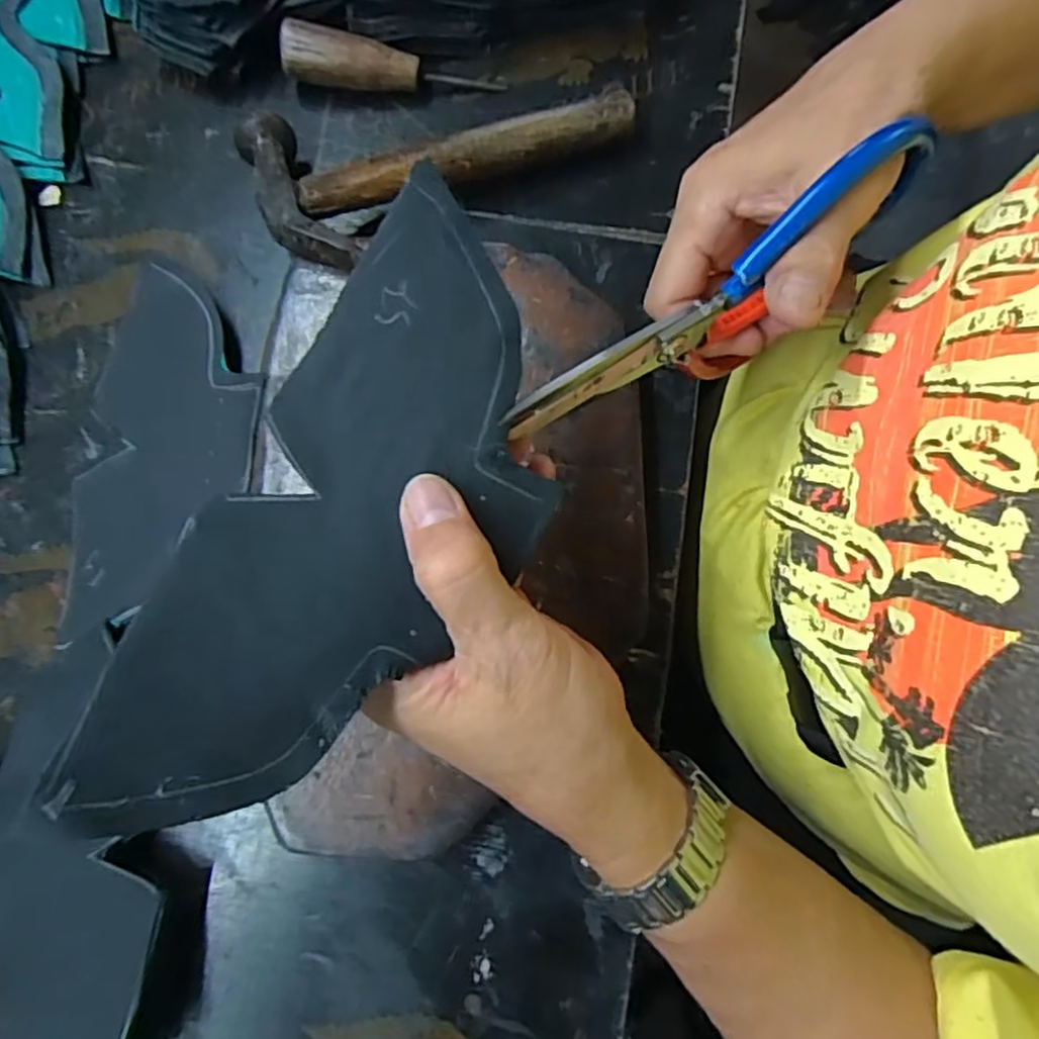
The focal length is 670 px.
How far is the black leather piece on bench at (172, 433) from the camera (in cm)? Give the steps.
Edges: (159, 263), (63, 648)
True size ≈ 18.6 cm
Size in pixels = √((159 - 63)² + (648 - 263)²) = 397 px
Depth = focal length · true size / size in pixels = 670 · 18.6 / 397 = 31.4 cm
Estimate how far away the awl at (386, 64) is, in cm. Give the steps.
Edges: (278, 34), (503, 90)
True size ≈ 12.0 cm
Size in pixels = √((503 - 278)² + (90 - 34)²) = 232 px
Depth = focal length · true size / size in pixels = 670 · 12.0 / 232 = 34.7 cm
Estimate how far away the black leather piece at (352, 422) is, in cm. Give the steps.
Edges: (472, 225), (85, 838)
True size ≈ 20.0 cm
Size in pixels = √((472 - 85)² + (838 - 225)²) = 725 px
Depth = focal length · true size / size in pixels = 670 · 20.0 / 725 = 18.5 cm
